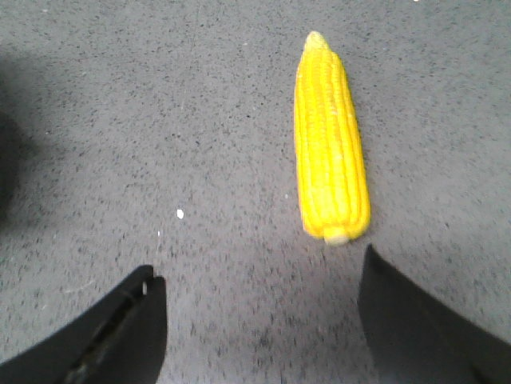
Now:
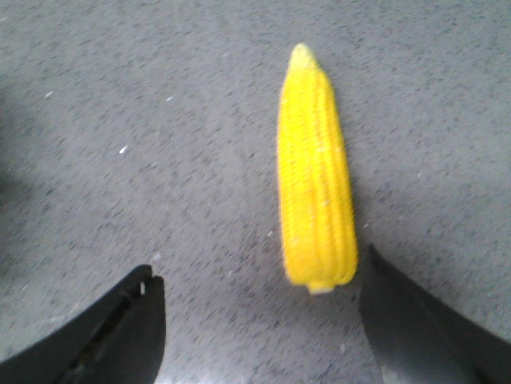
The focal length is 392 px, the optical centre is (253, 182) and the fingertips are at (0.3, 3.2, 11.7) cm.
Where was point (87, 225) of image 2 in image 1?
[115, 183]
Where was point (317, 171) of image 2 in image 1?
[332, 131]
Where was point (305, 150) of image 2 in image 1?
[320, 113]
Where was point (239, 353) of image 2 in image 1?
[257, 303]
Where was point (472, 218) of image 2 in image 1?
[478, 188]
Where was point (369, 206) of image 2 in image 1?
[380, 175]
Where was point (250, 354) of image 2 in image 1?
[267, 304]
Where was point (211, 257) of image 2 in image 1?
[230, 215]
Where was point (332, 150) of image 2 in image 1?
[345, 115]
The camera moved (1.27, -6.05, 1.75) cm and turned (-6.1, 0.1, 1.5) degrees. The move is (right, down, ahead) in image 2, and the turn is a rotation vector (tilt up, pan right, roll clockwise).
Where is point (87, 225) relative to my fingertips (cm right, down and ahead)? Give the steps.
In image 1: (115, 183)
Lens distortion: small
Corrected for the turn = (115, 183) rotated by (6.1, -0.1, -1.5) degrees = (113, 145)
Shift in y = 145 - 225 = -80 px
Pixels from centre = 145 - 182 = -37 px
Depth = (focal length · move down - pixels from centre · move ahead) / shift = (392 · (-6.05) - (-37) · 1.75) / (-80) = (-2371.6 - (-64.75)) / (-80) = -2306.85 / (-80) = 28.8 cm
Right of the camera ≈ -12.1 cm
Down from the camera ≈ 3.1 cm
From the fingertips = (right, down, depth) - fingertips = (-12.1, 3.1, 28.8) - (0.3, 3.2, 11.7) = (-12.4, -0.1, 17.1) cm
Between the fingers? no
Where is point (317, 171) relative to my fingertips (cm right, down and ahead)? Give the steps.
In image 1: (332, 131)
Lens distortion: small
Corrected for the turn = (332, 131) rotated by (6.1, -0.1, -1.5) degrees = (331, 86)
Shift in y = 86 - 171 = -85 px
Pixels from centre = 86 - 182 = -96 px
Depth = (focal length · move down - pixels from centre · move ahead) / shift = (392 · (-6.05) - (-96) · 1.75) / (-85) = (-2371.6 - (-168)) / (-85) = -2203.6 / (-85) = 25.9 cm
Right of the camera = (x - centre x) · depth / focal length = (317 - 253) · 25.9 / 392 = 4.2 cm
Down from the camera = (y - centre y) · depth / focal length = (171 - 182) · 25.9 / 392 = -0.7 cm
From the fingertips = (right, down, depth) - fingertips = (4.2, -0.7, 25.9) - (0.3, 3.2, 11.7) = (3.9, -3.9, 14.2) cm
Between the fingers? no
